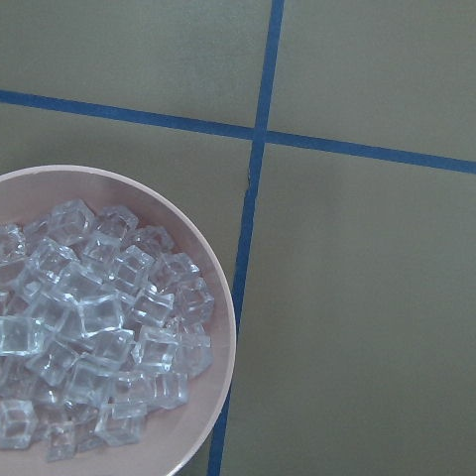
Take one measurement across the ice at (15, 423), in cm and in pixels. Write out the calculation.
Real size ≈ 3.1 cm
Endpoints: (15, 400), (15, 448)
Size in pixels = 448 − 400 = 48 px
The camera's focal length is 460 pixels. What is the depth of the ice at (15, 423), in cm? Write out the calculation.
Distance from the camera = focal length × real size ÷ size in pixels = 460 × 3.1 ÷ 48 = 29.7 cm
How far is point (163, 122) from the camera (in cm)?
37.1
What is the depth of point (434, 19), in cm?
38.8
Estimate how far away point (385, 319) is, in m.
0.372
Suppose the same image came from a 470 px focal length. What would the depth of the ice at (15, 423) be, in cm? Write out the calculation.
Distance from the camera = focal length × real size ÷ size in pixels = 470 × 3.1 ÷ 48 = 30.4 cm
